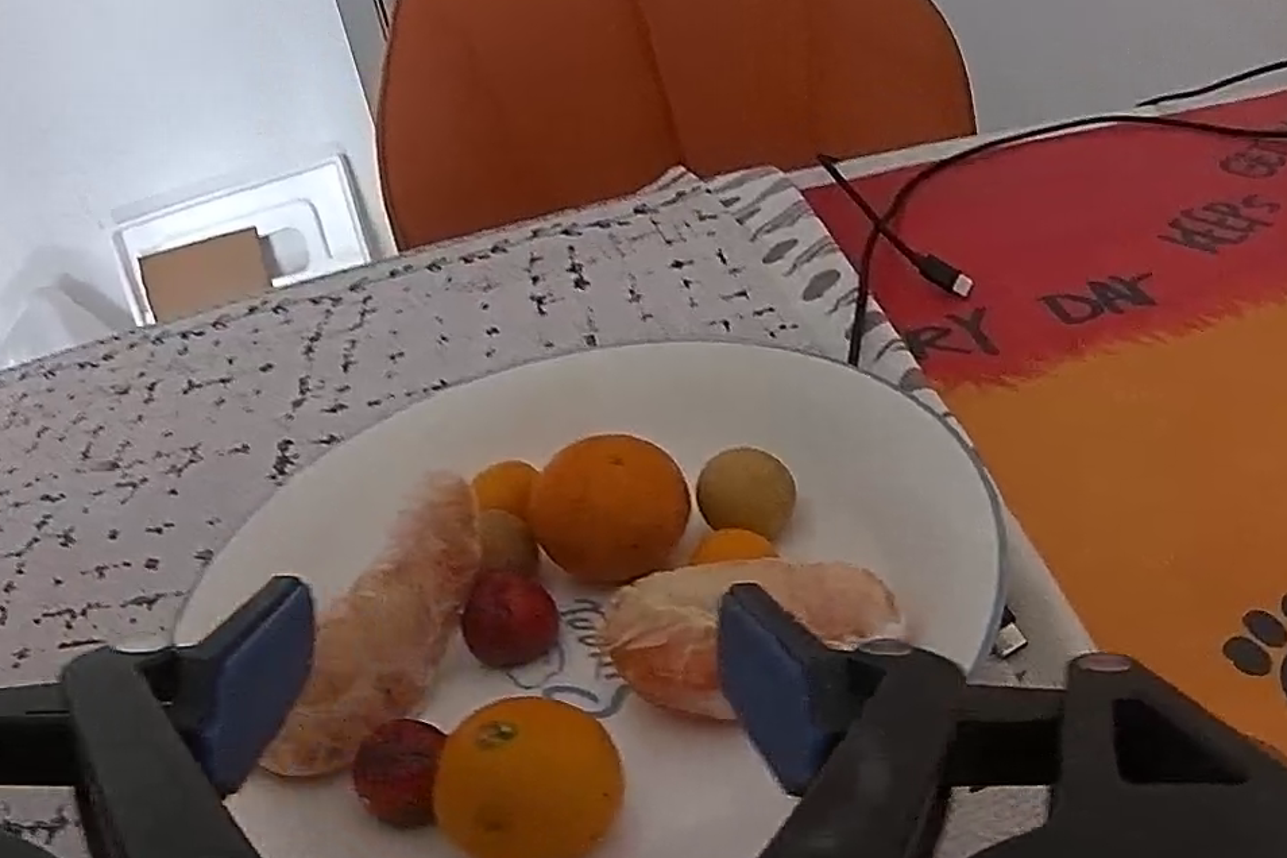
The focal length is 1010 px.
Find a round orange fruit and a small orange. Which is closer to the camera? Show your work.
Round orange fruit: pixel (613, 499), depth ~ 25.7 cm
Small orange: pixel (530, 779), depth ~ 18.2 cm
Comparison: 18.2 < 25.7
Closer to the camera: small orange
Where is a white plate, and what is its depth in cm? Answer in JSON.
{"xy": [889, 493], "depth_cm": 24.0}
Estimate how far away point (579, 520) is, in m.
0.259
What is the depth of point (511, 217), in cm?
75.0
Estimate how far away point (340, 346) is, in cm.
47.0
